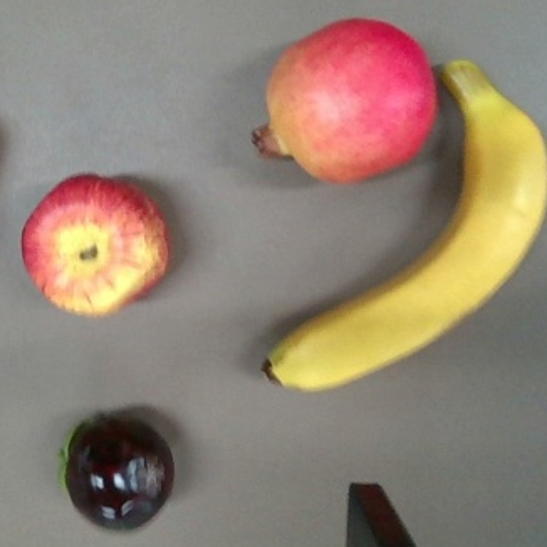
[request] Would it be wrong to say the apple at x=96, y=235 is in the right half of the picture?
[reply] Yes
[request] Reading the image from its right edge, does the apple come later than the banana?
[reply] Yes
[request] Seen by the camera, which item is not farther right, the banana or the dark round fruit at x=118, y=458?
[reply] The dark round fruit
